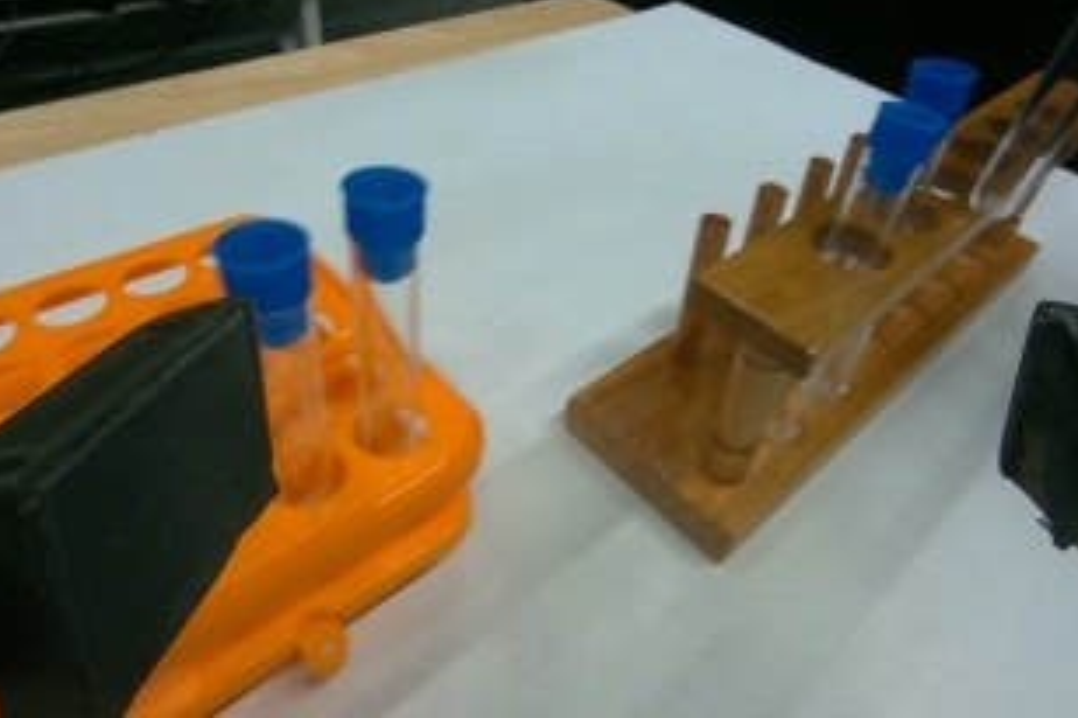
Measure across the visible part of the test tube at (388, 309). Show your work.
Actual size ≈ 1.4 cm
Endpoints: (351, 309), (418, 309)
Size in pixels = 418 - 351 = 67 px
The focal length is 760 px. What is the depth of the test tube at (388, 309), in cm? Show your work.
Distance from the camera = focal length · actual size / size in pixels = 760 · 1.4 / 67 = 15.9 cm
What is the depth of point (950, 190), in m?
0.237
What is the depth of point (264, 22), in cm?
200.1
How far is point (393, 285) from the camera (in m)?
0.155
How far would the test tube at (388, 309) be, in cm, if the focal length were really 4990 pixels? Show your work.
Distance from the camera = focal length · actual size / size in pixels = 4990 · 1.4 / 67 = 104.3 cm
